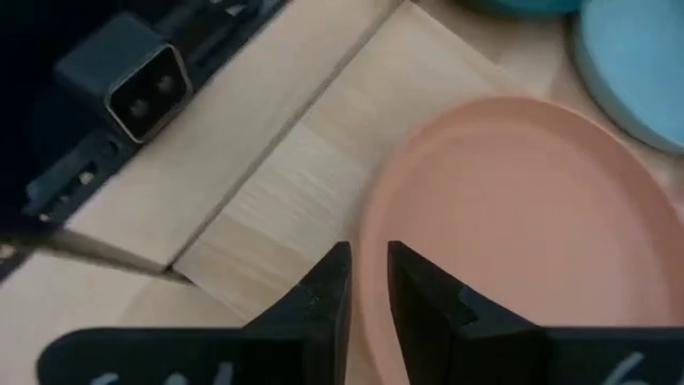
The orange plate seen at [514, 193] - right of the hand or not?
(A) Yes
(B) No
A
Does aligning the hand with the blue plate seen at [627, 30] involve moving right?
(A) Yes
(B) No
A
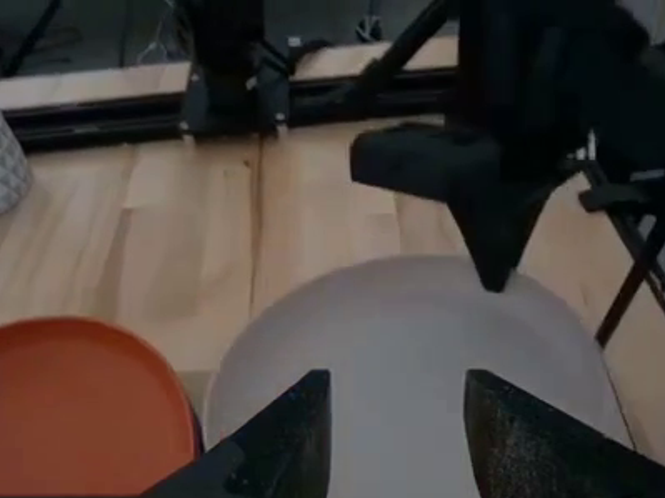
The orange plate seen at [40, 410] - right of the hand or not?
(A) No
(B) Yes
A
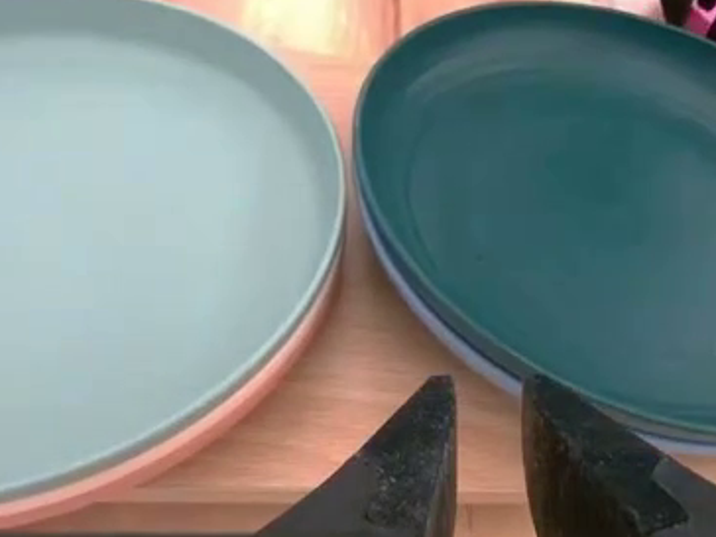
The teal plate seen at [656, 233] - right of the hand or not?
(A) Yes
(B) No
A
